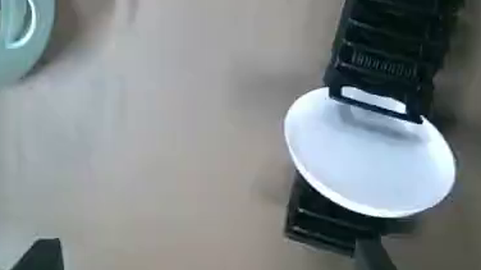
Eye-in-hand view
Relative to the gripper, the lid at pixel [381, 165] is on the right.
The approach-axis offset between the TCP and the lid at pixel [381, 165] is 368 mm.
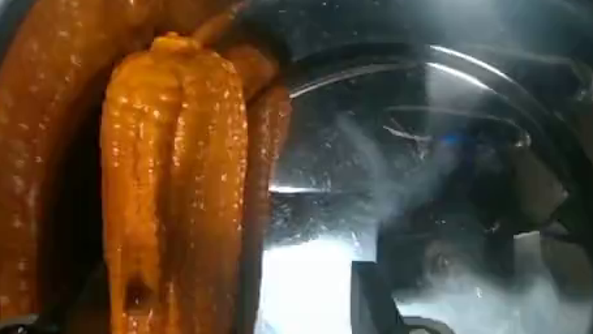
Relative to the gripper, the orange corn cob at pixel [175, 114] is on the left.
